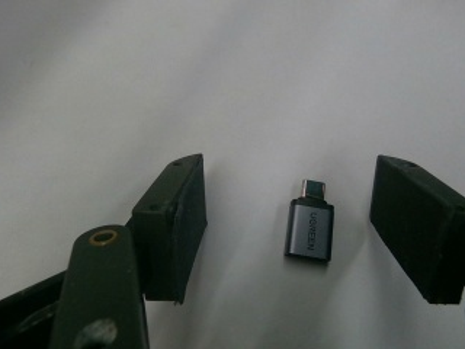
What's the physical length of the small grey USB adapter? -> Approx. 2.6 centimetres
need width of the small grey USB adapter -> Approx. 1.4 centimetres
Need depth of the small grey USB adapter from the camera. -> Approx. 10.4 centimetres
